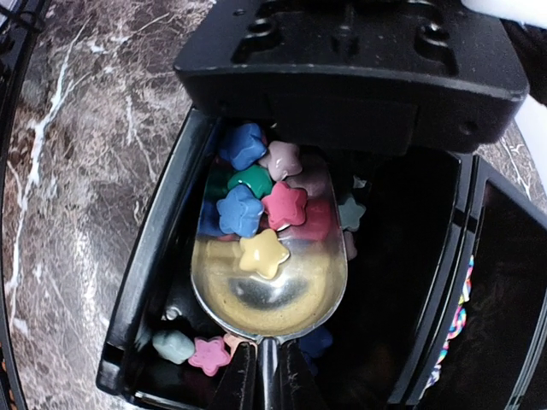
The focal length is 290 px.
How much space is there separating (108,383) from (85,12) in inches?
13.68

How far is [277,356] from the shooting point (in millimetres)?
80

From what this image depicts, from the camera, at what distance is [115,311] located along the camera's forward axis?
7.9 centimetres

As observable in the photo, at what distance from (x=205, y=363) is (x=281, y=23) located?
155 mm

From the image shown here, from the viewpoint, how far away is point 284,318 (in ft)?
0.33

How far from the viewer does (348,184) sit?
16.4cm

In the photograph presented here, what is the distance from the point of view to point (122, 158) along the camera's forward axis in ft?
0.64

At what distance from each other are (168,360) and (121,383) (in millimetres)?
64

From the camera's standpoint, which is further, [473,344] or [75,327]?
[473,344]

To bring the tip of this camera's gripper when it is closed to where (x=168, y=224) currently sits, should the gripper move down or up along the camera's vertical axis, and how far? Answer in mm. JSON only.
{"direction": "up", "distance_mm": 46}

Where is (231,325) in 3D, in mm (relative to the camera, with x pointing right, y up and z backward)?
(-12, -43, -97)

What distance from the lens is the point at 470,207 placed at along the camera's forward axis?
0.362 feet

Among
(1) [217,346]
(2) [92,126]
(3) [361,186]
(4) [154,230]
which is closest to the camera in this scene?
(4) [154,230]

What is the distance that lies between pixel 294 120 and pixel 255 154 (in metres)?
0.07

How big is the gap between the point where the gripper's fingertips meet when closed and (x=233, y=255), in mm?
42

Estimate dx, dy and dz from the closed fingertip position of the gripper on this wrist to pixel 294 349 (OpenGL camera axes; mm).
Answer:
(8, 9, 13)

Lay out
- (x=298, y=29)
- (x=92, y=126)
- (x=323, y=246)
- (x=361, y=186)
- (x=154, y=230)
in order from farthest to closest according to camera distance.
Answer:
(x=92, y=126), (x=361, y=186), (x=323, y=246), (x=154, y=230), (x=298, y=29)

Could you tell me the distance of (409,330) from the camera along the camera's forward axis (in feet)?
0.35

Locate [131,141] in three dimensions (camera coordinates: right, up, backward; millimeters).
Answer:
(-101, 48, -201)

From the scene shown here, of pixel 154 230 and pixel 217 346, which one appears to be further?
pixel 217 346

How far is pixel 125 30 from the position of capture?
0.23 m

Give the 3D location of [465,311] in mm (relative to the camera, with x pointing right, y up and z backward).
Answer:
(164, -87, -190)

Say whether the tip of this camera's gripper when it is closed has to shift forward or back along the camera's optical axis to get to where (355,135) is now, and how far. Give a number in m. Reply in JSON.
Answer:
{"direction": "back", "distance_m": 0.042}

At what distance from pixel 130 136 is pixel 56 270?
112mm

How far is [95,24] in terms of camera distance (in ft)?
0.75

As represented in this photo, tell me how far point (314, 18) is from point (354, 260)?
147mm

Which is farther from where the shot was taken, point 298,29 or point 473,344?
point 473,344
